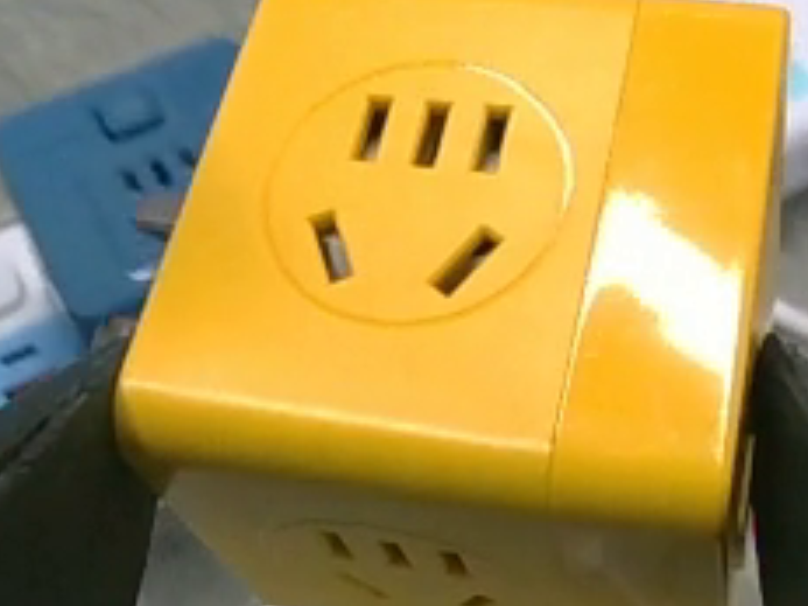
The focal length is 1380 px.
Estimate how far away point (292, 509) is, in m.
0.14
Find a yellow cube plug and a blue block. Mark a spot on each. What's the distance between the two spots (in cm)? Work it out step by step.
Yellow cube plug: at (438, 369), depth ≈ 12.8 cm
Blue block: at (117, 141), depth ≈ 29.7 cm
Gap in the image plane ≈ 8.2 cm
Depth gap = 29.7 − 12.8 = 16.9 cm
Distance = √(gap in the image plane² + depth gap²) = √(8.2² + 16.9²) = 18.8 cm
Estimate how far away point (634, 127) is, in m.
0.14
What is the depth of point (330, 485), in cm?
12.9
